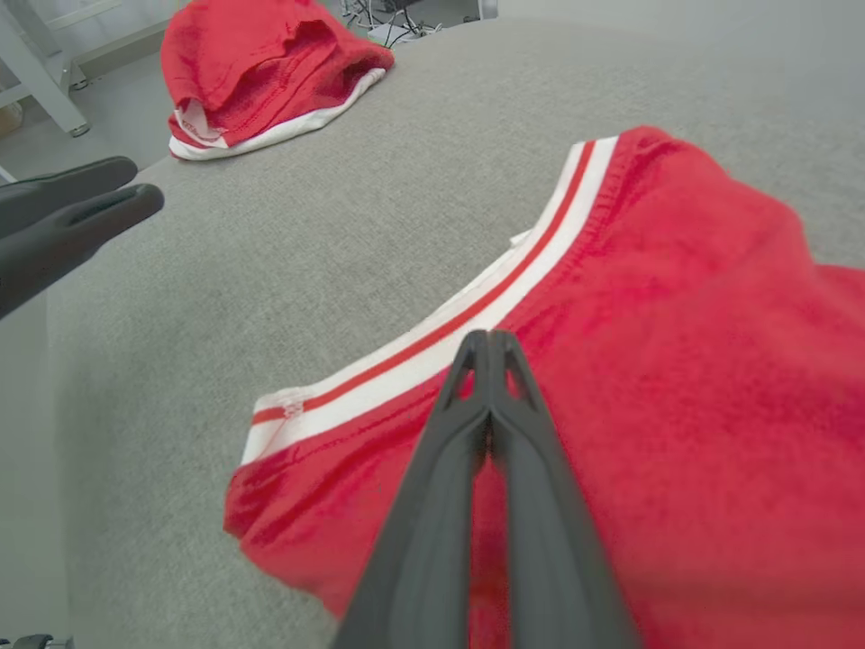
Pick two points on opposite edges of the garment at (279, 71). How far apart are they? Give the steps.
Physical size ~ 17.0 cm
Edge pixels: (166, 83), (392, 61)
Apparent size = sqrt((392 - 166)**2 + (83 - 61)**2) = 227 px
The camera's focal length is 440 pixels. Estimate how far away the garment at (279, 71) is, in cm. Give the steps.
Distance = focal length * physical size / apparent size = 440 * 17.0 / 227 = 33.0 cm
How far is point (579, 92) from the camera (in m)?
0.295
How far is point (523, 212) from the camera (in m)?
0.211
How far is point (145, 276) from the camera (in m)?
0.244
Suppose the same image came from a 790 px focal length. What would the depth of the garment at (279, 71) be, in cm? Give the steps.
Distance = focal length * physical size / apparent size = 790 * 17.0 / 227 = 59.2 cm
